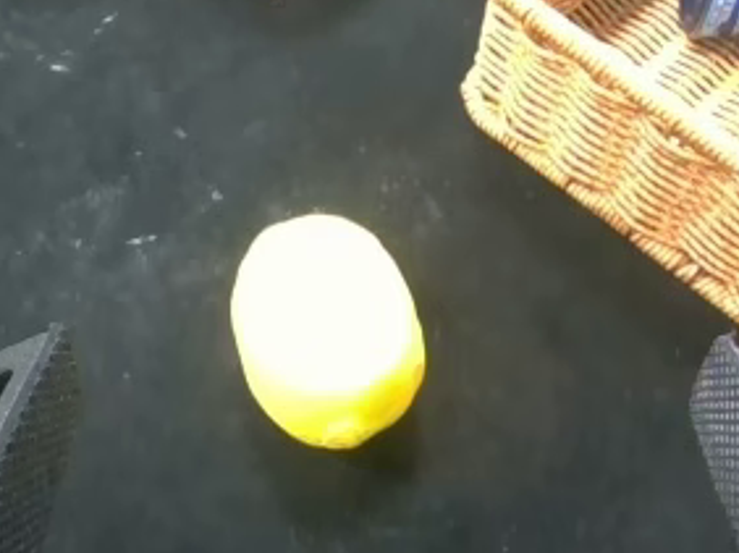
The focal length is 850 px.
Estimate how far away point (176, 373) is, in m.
0.319
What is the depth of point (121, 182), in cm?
35.5
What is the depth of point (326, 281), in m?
0.275
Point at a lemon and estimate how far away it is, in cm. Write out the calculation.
Location: (331, 344)
Edge pixels: (289, 220), (363, 441)
Apparent size = sqrt((363 - 289)^2 + (441 - 220)^2) = 233 px
True size: about 7.9 cm
Depth = focal length * true size / apparent size = 850 * 7.9 / 233 = 28.8 cm
